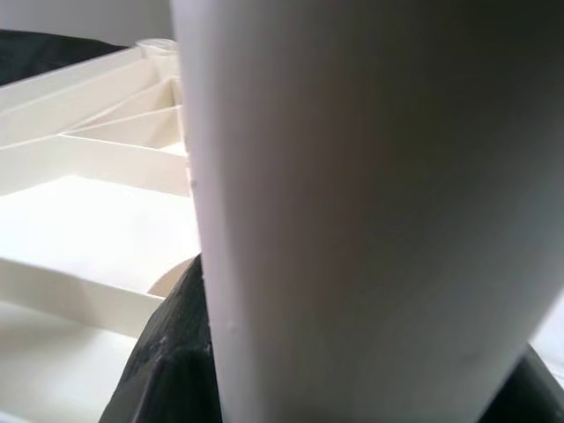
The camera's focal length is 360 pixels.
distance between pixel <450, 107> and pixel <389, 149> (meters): 0.009
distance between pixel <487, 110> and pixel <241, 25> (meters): 0.032
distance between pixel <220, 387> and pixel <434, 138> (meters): 0.053
